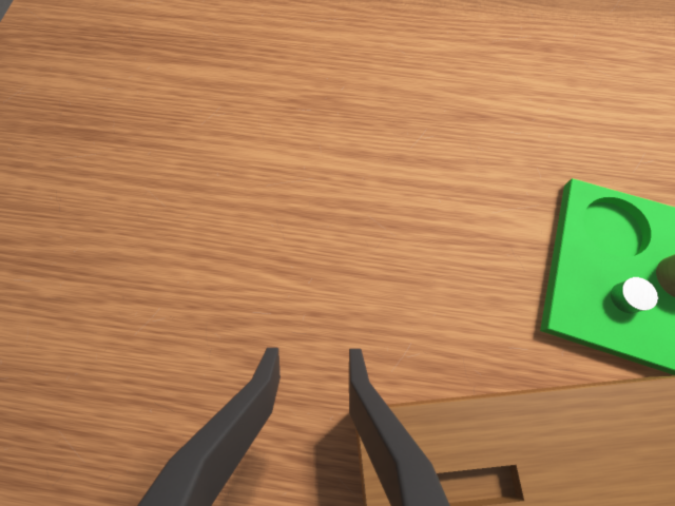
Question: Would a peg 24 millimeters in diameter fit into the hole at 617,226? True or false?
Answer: true

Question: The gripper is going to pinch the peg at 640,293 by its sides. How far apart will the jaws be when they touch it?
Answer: 18 millimeters

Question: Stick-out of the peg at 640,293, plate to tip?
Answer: 11 millimeters

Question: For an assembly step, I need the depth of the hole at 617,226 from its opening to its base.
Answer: 8 millimeters

